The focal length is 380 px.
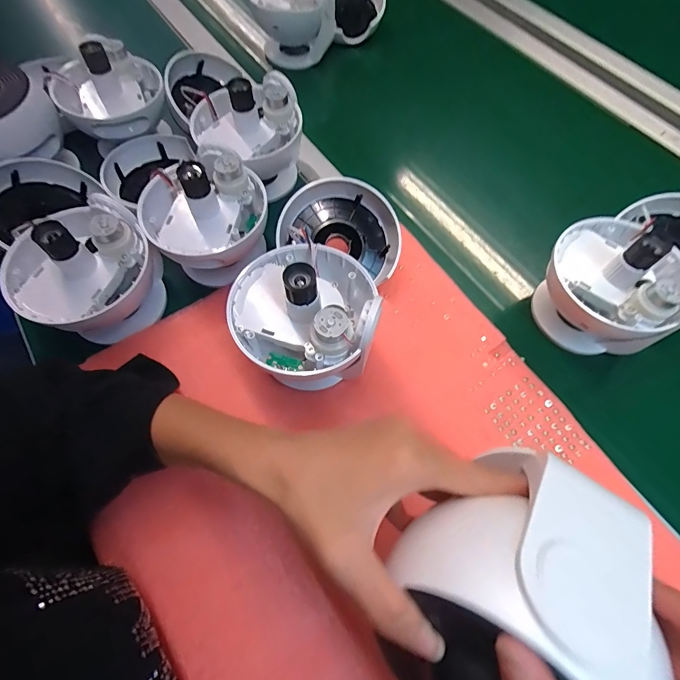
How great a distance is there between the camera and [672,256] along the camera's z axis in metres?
0.34

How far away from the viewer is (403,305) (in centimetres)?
38.9

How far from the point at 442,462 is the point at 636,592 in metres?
0.08

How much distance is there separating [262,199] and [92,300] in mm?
177

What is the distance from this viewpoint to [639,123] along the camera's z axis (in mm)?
536

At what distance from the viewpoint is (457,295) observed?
1.300 ft

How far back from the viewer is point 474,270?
0.43 m

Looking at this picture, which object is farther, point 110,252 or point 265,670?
point 110,252

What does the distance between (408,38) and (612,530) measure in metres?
0.70

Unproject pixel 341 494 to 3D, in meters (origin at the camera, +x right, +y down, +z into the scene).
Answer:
(0.001, 0.069, 0.173)

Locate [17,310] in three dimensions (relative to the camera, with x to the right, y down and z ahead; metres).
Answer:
(-0.261, -0.024, 0.309)

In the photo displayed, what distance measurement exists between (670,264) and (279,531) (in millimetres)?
415

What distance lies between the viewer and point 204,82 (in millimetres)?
494

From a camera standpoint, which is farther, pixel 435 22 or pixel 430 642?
pixel 435 22

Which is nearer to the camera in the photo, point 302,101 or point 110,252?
point 110,252

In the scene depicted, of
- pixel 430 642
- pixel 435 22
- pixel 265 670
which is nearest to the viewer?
pixel 430 642

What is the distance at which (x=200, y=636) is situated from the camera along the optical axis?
0.903 ft

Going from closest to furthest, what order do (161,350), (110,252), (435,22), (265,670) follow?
1. (265,670)
2. (110,252)
3. (161,350)
4. (435,22)

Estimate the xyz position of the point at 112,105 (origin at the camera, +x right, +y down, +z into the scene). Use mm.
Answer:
(-275, -284, 462)

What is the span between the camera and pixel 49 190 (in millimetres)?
414

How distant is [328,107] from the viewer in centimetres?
61.2

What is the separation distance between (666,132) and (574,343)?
1.253 ft

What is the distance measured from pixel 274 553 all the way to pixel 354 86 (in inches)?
25.71
